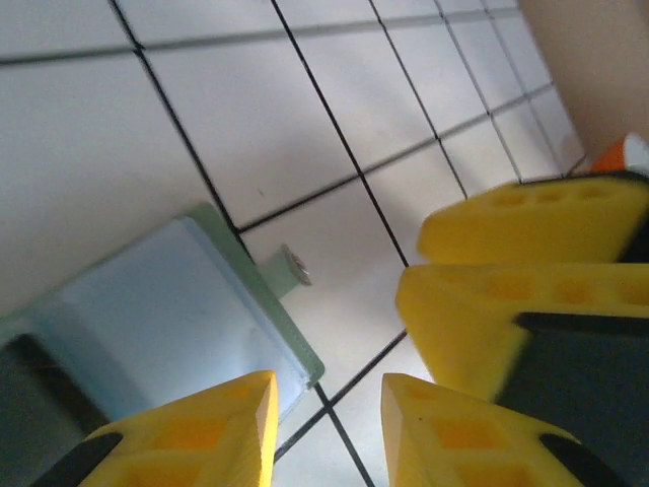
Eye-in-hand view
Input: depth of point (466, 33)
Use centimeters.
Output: About 39.3 centimeters.
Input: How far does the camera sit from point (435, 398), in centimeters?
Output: About 7.7 centimeters.
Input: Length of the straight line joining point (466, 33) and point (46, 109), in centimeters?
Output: About 37.7 centimeters.
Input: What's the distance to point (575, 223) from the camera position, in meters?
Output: About 0.116 meters.
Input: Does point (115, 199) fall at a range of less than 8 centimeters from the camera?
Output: No.
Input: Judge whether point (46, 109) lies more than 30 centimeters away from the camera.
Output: No.
